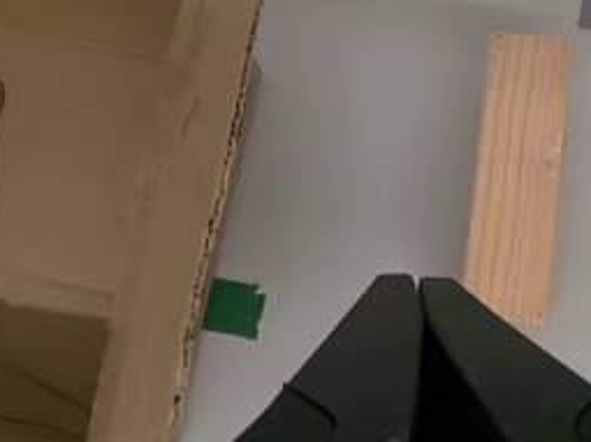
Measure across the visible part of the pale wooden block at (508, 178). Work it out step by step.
Actual span ≈ 3.6 cm
Endpoints: (474, 175), (562, 185)
Apparent span = √((562 - 474)² + (185 - 175)²) = 89 px
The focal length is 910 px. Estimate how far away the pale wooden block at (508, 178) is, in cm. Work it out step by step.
Depth = focal length · actual span / apparent span = 910 · 3.6 / 89 = 36.8 cm
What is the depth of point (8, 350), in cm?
43.7
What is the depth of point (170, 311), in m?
0.282
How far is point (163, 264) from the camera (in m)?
0.300
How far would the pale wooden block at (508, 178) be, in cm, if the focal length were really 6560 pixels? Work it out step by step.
Depth = focal length · actual span / apparent span = 6560 · 3.6 / 89 = 265.3 cm
